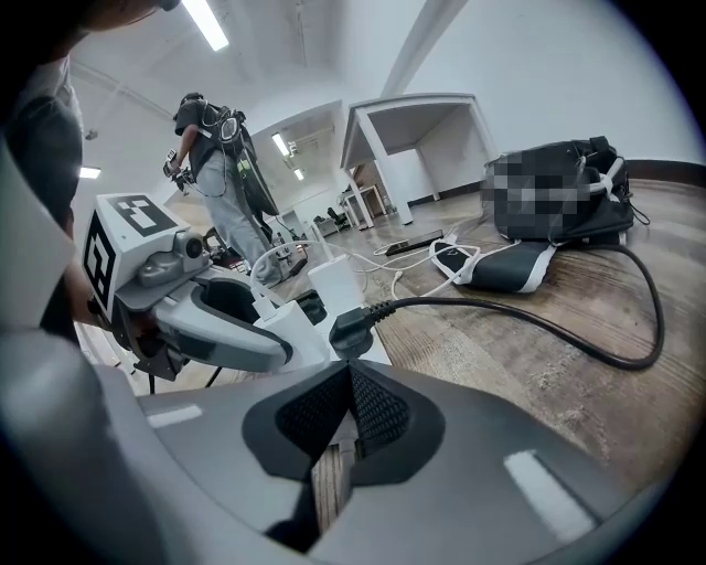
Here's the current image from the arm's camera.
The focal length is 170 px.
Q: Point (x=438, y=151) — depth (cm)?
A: 138.3 centimeters.
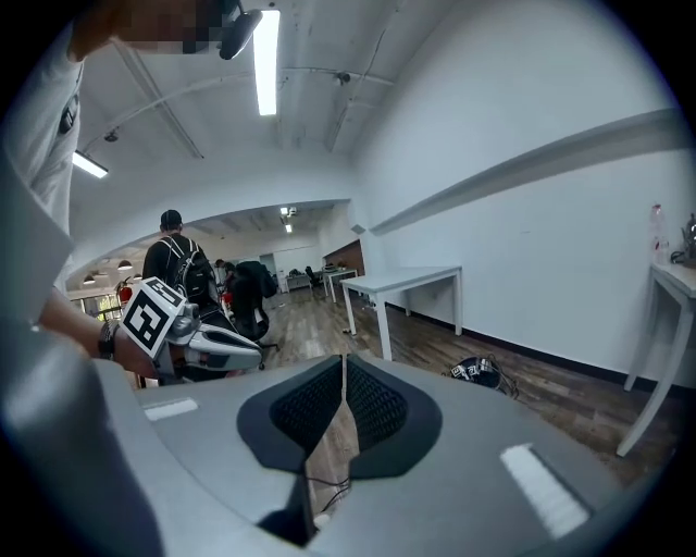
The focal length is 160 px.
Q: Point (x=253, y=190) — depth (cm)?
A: 240.5 centimeters.
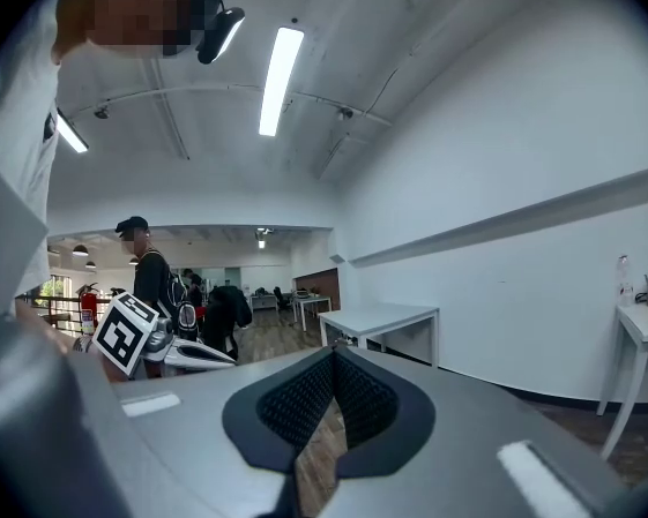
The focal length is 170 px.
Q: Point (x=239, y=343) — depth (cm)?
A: 326.2 centimeters.
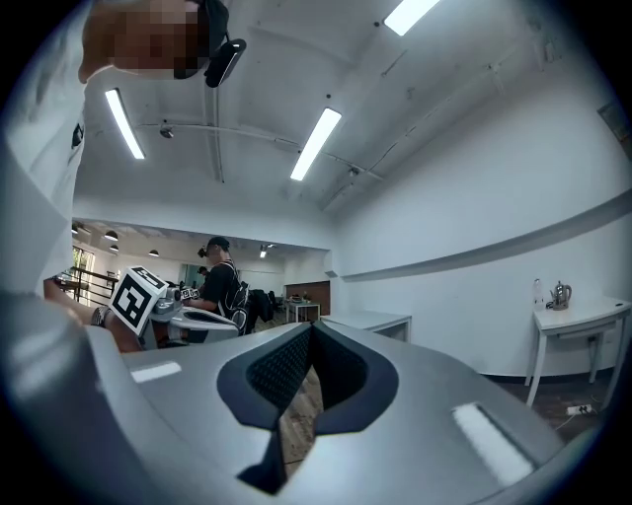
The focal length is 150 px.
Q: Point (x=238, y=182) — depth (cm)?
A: 295.2 centimeters.
